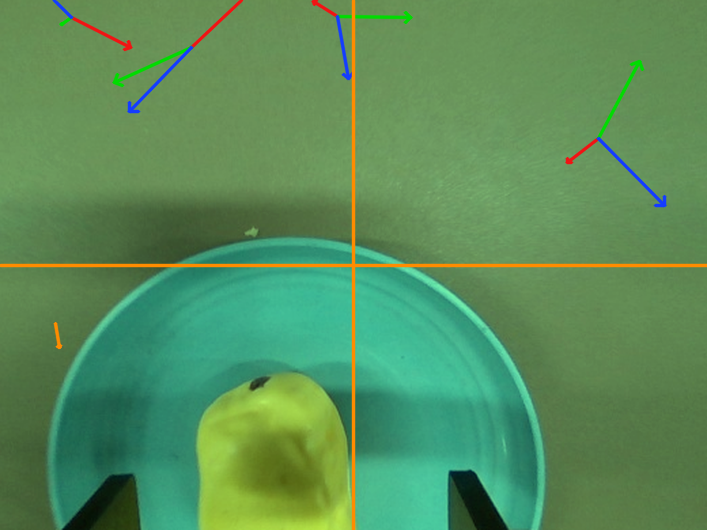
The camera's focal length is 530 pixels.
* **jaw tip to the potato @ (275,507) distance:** 1 inch
